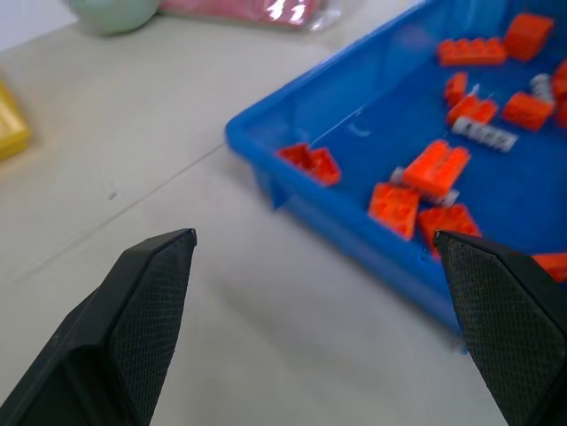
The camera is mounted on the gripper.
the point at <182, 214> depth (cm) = 26.2
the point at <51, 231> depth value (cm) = 26.4
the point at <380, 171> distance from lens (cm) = 26.2
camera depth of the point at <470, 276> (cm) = 8.2
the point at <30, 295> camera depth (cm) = 23.0
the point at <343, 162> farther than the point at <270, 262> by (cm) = 4.3
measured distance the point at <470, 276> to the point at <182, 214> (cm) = 21.6
